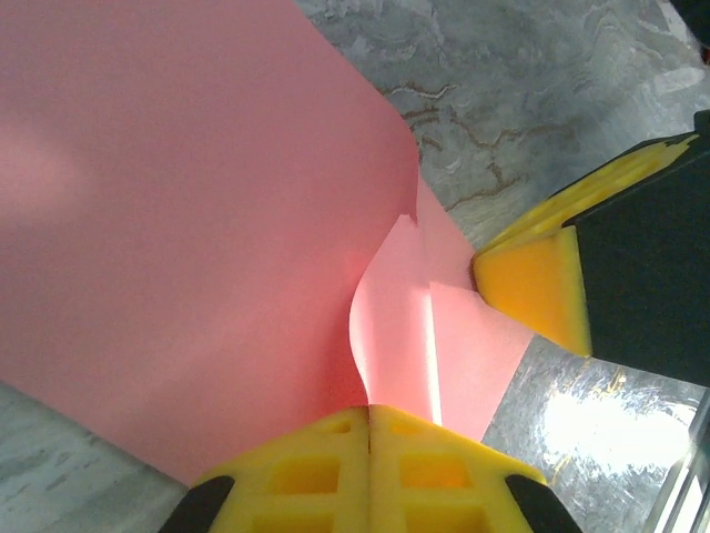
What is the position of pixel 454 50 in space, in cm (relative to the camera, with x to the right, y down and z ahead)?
(3.0, -6.9, 13.7)

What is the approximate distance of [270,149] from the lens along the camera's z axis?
0.334 ft

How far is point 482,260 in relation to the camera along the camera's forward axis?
0.135 m

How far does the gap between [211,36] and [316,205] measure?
4.4cm

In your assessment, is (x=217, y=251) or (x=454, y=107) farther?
(x=454, y=107)

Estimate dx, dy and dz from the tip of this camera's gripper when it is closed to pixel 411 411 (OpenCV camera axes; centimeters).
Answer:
(1.3, 0.5, 2.8)

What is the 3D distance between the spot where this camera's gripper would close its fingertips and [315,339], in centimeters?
2.6

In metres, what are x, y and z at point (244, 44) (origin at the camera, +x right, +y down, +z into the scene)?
(-0.026, -0.051, 0.098)

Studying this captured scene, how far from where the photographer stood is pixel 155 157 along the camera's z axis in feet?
0.288

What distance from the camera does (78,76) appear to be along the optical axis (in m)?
0.080

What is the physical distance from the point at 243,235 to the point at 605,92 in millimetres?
180

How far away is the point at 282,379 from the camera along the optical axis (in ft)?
0.338

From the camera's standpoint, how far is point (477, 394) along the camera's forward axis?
143mm

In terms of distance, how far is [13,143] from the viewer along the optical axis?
2.94 inches

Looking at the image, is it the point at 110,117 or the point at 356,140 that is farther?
the point at 356,140

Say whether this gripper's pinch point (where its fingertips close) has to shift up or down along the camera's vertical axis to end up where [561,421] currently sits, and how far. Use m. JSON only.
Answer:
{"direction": "down", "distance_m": 0.026}

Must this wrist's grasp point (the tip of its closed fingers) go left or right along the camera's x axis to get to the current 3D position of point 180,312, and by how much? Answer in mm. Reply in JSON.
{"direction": "left", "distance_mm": 39}

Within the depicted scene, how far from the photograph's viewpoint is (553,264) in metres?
0.110

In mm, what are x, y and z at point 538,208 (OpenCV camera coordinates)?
(60, -20, 146)

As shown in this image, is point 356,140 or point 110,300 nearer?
point 110,300

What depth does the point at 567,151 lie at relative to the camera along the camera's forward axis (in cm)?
17.5

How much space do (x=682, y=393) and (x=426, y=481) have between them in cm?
24.2

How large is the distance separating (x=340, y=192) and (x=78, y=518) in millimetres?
87

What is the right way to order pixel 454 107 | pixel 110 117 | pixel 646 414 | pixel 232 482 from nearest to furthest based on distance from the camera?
pixel 232 482 < pixel 110 117 < pixel 454 107 < pixel 646 414

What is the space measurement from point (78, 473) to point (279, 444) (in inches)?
1.58

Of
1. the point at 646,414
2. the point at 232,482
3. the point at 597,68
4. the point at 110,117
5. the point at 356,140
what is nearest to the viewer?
the point at 232,482

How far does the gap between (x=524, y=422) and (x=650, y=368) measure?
61 mm
